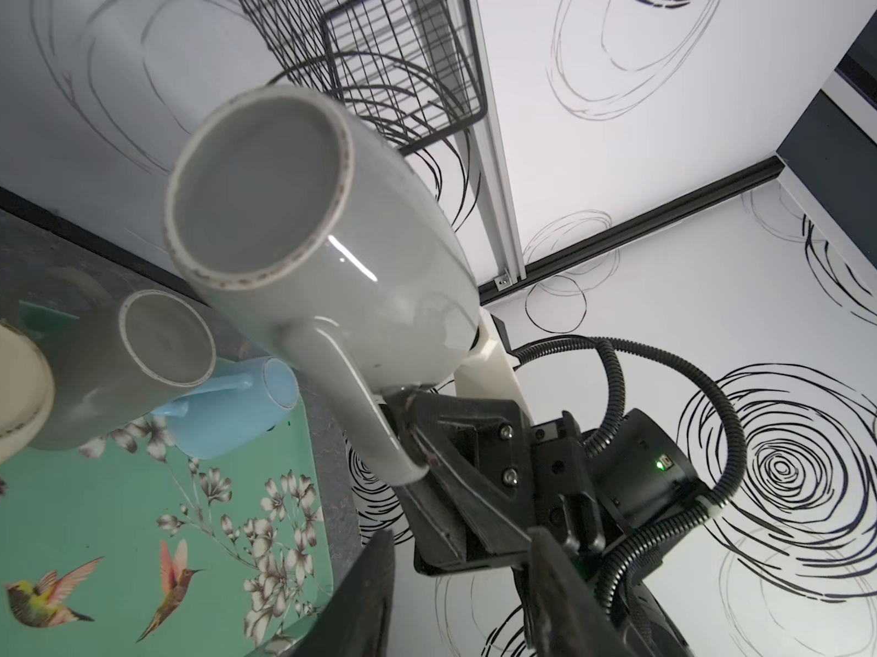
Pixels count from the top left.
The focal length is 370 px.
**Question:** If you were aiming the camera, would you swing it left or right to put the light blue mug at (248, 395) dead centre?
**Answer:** left

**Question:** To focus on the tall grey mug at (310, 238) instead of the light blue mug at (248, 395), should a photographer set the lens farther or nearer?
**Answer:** nearer

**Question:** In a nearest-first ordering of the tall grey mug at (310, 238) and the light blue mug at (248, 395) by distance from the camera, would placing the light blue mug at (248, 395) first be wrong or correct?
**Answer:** wrong

